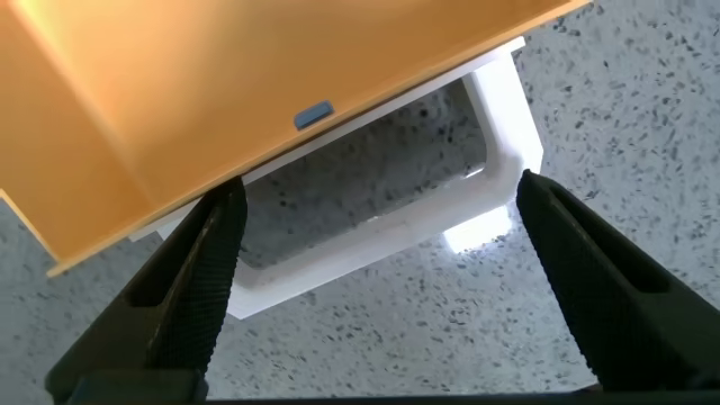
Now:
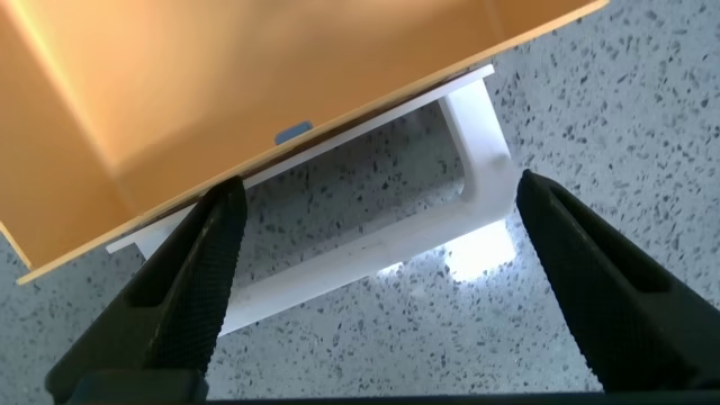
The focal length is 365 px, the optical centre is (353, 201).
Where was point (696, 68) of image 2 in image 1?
out of view
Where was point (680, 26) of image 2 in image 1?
out of view
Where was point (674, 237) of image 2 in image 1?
[672, 145]
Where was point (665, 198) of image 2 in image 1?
[664, 100]
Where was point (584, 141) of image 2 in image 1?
[577, 33]
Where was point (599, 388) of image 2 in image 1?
hidden
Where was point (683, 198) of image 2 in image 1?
[684, 100]
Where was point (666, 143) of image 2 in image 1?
[669, 34]
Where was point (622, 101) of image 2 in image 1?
out of view
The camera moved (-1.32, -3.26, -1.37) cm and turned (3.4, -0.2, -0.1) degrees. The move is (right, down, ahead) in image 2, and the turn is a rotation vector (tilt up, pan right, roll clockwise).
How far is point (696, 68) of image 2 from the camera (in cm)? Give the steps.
Match in image 1: out of view, so can't triangulate
Depth: about 15.7 cm
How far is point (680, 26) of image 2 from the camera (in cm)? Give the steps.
Match in image 1: out of view, so can't triangulate
Depth: about 15.3 cm
